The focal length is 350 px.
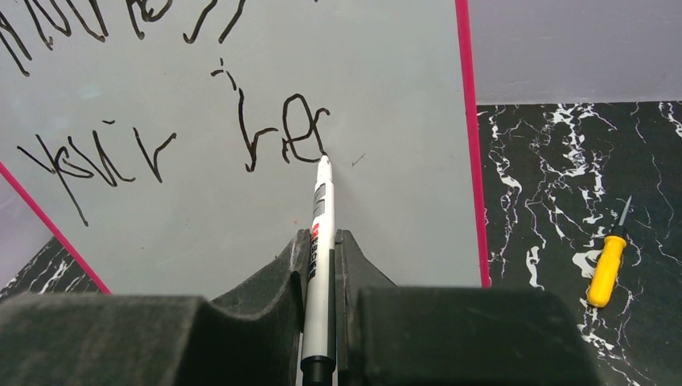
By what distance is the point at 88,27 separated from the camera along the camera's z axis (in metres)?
0.177

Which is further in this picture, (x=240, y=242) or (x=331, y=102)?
(x=240, y=242)

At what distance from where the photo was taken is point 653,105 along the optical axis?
0.490 meters

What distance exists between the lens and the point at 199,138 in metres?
0.205

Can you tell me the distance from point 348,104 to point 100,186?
0.174 metres

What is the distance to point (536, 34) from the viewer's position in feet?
1.622

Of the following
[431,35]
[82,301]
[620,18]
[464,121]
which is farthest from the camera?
[620,18]

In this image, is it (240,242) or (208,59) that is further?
(240,242)

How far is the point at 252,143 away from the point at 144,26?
0.079m

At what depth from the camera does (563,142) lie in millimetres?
487

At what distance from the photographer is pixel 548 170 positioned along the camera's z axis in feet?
1.524

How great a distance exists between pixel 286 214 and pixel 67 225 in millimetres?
163

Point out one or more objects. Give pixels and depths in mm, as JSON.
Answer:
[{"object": "screwdriver", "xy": [605, 269], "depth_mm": 350}, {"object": "whiteboard", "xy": [386, 201], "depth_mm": 216}]

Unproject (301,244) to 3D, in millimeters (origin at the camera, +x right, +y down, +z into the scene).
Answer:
(-14, 17, 122)

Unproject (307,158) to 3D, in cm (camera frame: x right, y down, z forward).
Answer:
(-2.0, -2.2, 20.6)

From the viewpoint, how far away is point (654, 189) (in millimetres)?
407

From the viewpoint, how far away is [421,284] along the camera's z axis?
250 mm
